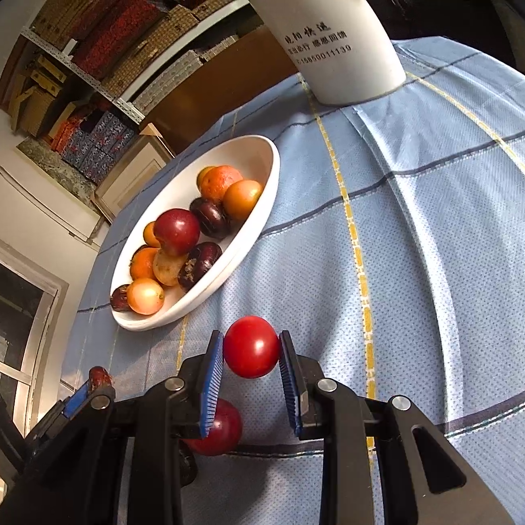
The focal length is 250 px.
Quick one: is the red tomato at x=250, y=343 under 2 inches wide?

Yes.

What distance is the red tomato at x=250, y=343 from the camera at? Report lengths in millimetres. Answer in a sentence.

From where the picture was taken, the red tomato at x=250, y=343 is about 115 millimetres away.

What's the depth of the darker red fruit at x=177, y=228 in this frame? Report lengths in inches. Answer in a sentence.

From the viewpoint of this photo, the darker red fruit at x=177, y=228 is 7.6 inches away.

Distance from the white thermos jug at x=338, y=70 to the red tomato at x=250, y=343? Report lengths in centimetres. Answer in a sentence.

The distance from the red tomato at x=250, y=343 to the white thermos jug at x=338, y=70 is 30.0 centimetres.

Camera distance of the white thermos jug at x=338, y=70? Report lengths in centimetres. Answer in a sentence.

The z-distance from the camera to the white thermos jug at x=338, y=70 is 20.0 centimetres.

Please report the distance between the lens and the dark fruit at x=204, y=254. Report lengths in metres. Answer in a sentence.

The depth of the dark fruit at x=204, y=254 is 0.194 metres.

